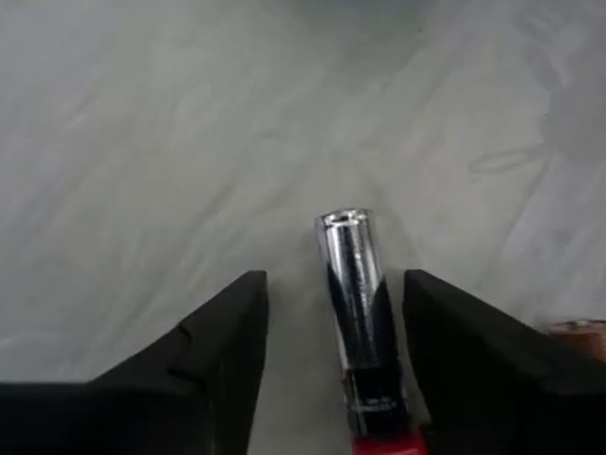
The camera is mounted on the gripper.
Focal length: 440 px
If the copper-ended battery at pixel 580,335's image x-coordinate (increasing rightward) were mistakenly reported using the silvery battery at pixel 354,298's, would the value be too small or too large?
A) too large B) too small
B
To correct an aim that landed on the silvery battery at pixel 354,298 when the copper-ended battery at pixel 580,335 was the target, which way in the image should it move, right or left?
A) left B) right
B
